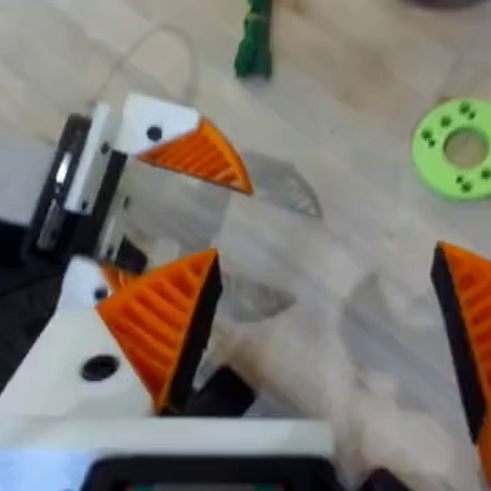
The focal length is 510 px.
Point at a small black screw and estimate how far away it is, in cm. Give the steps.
Position in the image: (101, 366)
Edge pixels: (82, 368), (117, 368)
Span in the image = 117 - 82 = 35 px
Real span ≈ 1.2 cm
Distance = focal length · real span / span in the image = 510 · 1.2 / 35 = 17.5 cm
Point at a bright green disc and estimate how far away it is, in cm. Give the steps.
Position in the image: (462, 182)
Edge pixels: (465, 98), (465, 199)
Span in the image = 199 - 98 = 101 px
Real span ≈ 8.7 cm
Distance = focal length · real span / span in the image = 510 · 8.7 / 101 = 43.9 cm
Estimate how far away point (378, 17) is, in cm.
47.1
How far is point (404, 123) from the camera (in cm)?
46.0
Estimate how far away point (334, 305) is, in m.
0.468
